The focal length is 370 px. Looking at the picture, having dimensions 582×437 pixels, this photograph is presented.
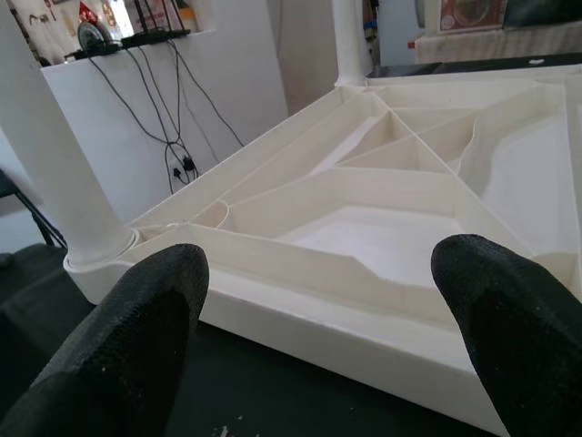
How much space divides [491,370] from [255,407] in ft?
0.457

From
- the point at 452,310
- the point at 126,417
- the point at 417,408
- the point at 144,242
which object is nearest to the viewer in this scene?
the point at 126,417

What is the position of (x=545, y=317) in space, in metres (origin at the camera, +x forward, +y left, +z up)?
(0.062, -0.042, -0.016)

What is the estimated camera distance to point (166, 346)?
73 mm

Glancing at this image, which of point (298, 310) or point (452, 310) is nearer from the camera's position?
point (452, 310)

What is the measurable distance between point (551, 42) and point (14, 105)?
4.043 ft

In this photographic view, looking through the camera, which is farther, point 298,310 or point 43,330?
point 43,330

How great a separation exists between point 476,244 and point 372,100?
458mm

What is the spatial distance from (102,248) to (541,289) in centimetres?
24.4

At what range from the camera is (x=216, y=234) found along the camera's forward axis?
22.9 cm

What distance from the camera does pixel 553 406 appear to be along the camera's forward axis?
2.41 inches

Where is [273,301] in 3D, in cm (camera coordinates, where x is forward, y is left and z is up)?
(19.4, 1.1, -4.3)

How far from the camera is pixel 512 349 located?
0.069 m

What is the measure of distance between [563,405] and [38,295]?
352 mm

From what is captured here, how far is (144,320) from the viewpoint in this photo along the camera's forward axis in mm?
66

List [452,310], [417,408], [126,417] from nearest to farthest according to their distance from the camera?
1. [126,417]
2. [452,310]
3. [417,408]

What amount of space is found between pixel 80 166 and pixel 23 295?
15.6 cm

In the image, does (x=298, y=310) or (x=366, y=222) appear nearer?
(x=298, y=310)

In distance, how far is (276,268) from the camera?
209 mm

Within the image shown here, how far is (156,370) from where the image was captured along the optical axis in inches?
2.69

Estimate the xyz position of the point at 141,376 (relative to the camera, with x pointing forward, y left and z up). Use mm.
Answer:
(64, 26, -27)

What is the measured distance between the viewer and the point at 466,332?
8.7 centimetres

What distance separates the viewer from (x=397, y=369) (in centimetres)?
15.9
